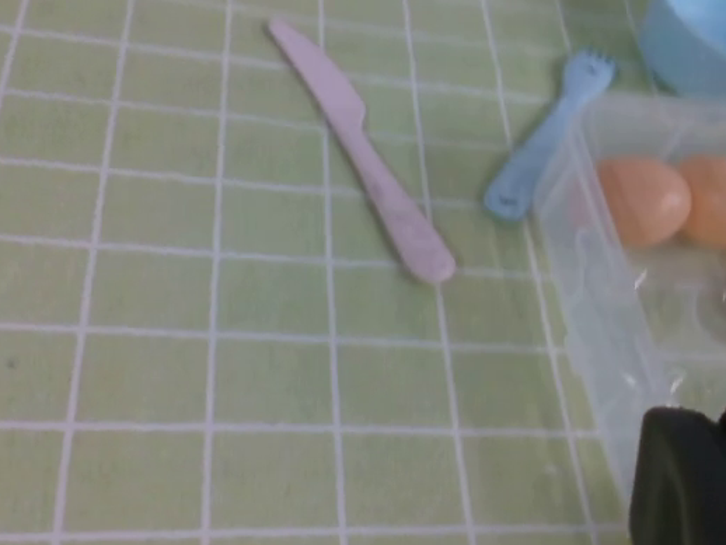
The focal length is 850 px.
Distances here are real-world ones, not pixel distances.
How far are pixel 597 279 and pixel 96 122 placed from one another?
23.3 cm

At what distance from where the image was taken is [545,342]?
0.370 meters

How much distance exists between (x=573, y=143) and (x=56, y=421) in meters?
0.232

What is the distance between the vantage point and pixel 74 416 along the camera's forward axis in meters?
0.316

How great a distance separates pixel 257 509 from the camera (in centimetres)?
30.9

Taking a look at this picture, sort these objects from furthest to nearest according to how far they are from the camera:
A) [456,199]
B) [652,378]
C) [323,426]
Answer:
[456,199] → [323,426] → [652,378]

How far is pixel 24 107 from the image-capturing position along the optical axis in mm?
392

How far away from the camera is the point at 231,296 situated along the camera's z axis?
1.168 ft

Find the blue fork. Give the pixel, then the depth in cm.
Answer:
(538, 140), 43.5 cm

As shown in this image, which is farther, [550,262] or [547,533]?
[550,262]

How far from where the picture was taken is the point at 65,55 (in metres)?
0.415

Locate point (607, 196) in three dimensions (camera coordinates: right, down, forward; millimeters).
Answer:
(109, -34, 379)

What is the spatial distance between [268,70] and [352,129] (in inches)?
2.22

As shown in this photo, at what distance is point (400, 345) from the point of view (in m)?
0.357

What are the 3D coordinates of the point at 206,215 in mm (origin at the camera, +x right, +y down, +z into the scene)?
(-68, -25, 377)

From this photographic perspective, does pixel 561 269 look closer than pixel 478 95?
Yes

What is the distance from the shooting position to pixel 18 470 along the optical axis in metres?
0.303

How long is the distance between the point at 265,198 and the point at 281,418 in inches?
4.26

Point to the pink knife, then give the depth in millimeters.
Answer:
[365, 170], 405 millimeters
